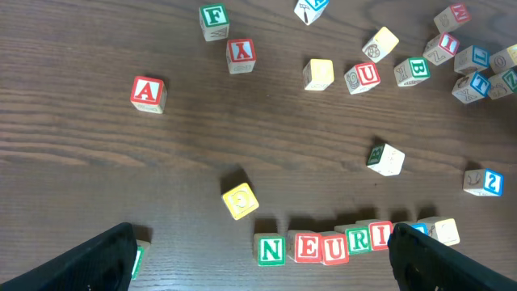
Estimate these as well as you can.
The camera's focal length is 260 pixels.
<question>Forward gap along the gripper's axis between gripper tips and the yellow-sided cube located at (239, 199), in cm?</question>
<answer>15.7 centimetres forward.</answer>
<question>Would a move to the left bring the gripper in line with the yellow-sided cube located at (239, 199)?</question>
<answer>Yes</answer>
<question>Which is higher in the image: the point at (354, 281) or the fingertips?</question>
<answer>In the image, the fingertips appear higher than the point at (354, 281).</answer>
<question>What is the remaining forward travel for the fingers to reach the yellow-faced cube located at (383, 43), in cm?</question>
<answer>Around 31.0 centimetres forward.</answer>
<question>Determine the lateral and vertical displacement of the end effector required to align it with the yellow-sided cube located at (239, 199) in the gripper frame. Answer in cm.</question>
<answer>Move the gripper 2.2 centimetres left and 10.3 centimetres down.</answer>
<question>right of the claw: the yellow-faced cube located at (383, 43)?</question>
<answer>Yes</answer>
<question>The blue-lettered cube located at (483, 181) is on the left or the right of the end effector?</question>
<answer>Pretty sure it's right.</answer>
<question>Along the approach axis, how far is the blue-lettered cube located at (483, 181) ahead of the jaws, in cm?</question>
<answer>22.0 centimetres from the fingertips.</answer>
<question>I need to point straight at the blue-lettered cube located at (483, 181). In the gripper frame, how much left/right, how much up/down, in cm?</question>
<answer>Shift 29.8 centimetres right and 12.3 centimetres down.</answer>
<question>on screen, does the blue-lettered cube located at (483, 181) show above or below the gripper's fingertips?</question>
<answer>In the picture, the blue-lettered cube located at (483, 181) is above the gripper's fingertips.</answer>
